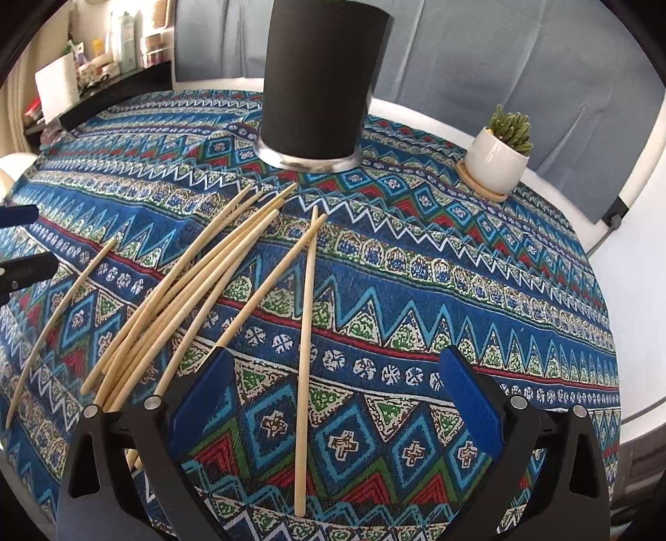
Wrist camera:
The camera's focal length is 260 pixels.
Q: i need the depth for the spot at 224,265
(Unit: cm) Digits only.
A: 14.4
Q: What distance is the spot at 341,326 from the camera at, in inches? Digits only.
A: 5.6
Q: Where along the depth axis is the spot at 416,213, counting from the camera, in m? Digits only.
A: 0.218
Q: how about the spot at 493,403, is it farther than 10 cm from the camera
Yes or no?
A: No.
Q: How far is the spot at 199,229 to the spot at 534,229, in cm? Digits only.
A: 37.5
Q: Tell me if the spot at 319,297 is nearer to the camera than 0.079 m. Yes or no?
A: No.
